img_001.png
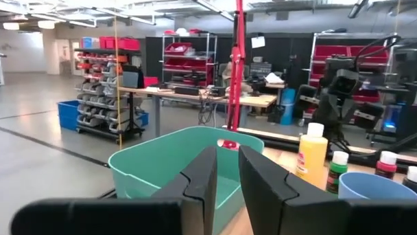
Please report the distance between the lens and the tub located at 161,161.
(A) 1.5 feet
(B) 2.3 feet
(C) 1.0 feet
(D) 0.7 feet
A

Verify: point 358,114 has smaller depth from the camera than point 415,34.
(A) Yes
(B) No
A

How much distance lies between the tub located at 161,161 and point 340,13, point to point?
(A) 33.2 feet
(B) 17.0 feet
B

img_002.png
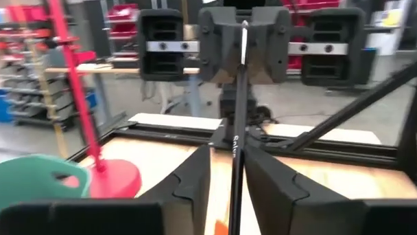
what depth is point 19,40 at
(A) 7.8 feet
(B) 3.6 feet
A

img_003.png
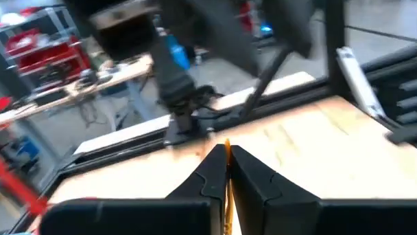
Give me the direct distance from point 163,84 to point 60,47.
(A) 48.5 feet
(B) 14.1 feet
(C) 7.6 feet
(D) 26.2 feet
B

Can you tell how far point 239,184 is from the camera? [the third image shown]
0.3 feet

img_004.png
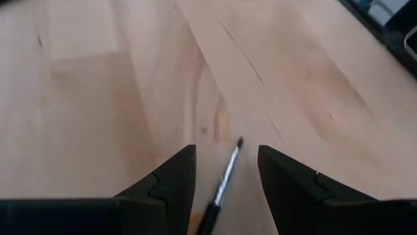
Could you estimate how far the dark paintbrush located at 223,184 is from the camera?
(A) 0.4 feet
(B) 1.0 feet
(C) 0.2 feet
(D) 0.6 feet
A

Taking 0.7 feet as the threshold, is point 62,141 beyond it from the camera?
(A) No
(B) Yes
A

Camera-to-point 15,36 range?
0.5 feet

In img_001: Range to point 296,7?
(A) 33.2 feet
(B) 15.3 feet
B

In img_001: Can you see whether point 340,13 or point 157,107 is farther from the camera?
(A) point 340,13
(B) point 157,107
A

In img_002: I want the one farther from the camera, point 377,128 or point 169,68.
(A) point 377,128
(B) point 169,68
A

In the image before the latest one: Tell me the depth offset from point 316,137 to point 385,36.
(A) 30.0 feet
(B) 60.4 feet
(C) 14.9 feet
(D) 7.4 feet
D

